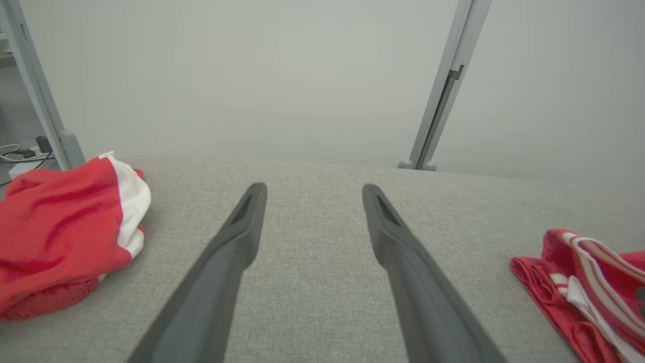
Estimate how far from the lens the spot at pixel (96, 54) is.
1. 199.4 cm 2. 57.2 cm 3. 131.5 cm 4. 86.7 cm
2.
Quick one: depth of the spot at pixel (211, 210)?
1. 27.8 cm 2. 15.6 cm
1.
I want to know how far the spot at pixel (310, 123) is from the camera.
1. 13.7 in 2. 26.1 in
2.
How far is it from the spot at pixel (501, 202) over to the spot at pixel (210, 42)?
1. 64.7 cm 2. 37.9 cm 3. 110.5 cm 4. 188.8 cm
1.
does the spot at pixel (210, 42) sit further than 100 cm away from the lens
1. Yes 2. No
2.
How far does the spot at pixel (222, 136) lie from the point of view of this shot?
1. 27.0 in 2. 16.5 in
1.
